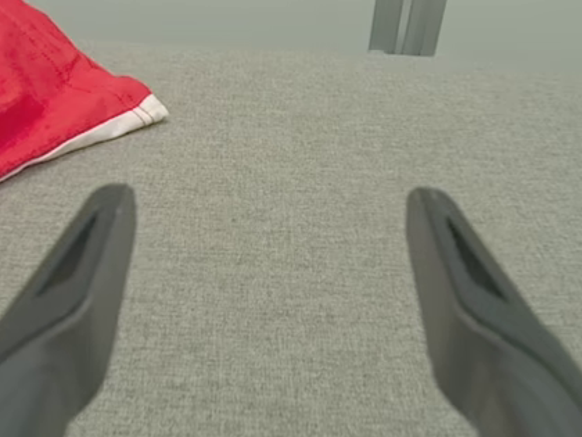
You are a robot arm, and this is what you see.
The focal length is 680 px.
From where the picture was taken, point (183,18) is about 74.9 centimeters away.
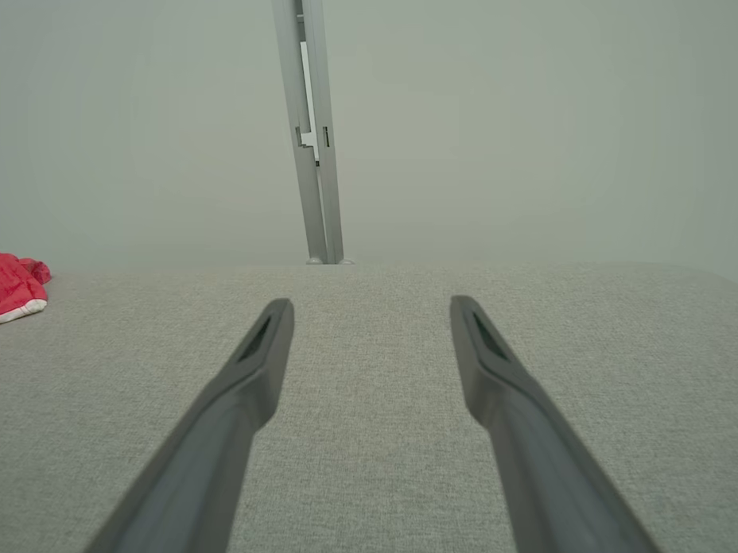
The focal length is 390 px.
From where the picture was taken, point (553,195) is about 72.2 centimeters away.
